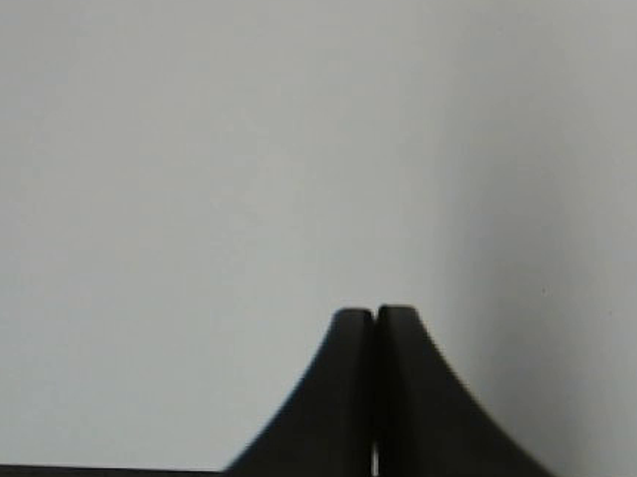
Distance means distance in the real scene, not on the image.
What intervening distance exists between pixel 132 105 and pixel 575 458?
1.055ft

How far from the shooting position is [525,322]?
389 millimetres

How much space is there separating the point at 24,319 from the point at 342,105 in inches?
8.57

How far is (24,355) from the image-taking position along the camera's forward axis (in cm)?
42.8

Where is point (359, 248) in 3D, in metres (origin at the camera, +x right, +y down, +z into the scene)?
(0.023, 0.006, 0.412)

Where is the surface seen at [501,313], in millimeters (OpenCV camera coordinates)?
(99, 41, 392)

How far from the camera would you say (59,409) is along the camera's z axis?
0.42 meters

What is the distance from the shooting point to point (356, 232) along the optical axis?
0.41 metres

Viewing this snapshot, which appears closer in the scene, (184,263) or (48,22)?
(184,263)

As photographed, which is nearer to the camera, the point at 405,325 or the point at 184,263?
the point at 405,325

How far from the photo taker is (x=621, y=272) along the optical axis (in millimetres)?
387

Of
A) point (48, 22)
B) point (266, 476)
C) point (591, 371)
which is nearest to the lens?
point (266, 476)

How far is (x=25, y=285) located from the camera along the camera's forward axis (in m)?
0.44

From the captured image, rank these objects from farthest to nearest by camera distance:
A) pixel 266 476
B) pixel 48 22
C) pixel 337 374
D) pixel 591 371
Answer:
pixel 48 22
pixel 591 371
pixel 337 374
pixel 266 476

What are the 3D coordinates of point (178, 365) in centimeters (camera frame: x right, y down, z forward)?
(-7.6, 6.8, 41.3)

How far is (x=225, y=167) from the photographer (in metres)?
0.44

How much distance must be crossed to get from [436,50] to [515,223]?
117 millimetres

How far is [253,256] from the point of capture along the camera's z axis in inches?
16.57

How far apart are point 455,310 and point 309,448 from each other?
326 mm

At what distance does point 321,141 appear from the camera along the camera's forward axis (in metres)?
0.43

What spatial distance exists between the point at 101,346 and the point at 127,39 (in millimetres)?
191

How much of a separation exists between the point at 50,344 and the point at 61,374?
1.8 cm
